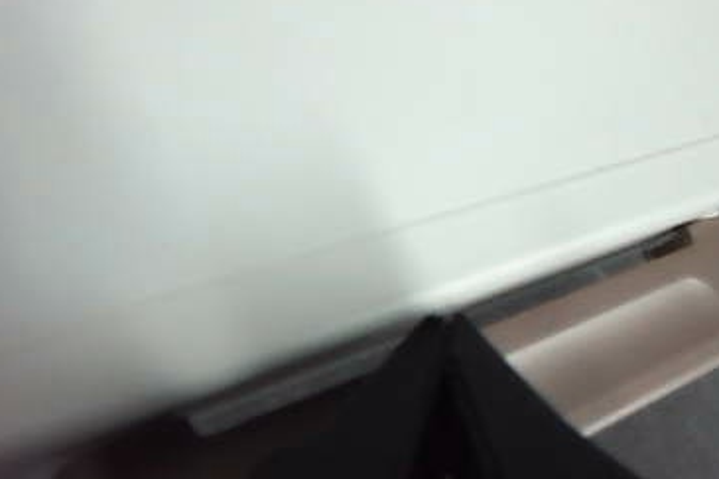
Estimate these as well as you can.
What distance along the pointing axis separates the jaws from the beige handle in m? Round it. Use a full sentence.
Along the tool axis, the beige handle sits beyond the tool tip by 0.04 meters.
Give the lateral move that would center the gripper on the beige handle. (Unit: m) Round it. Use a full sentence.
With respect to the gripper tips, the lateral displacement of the beige handle is 0.04 meters right.
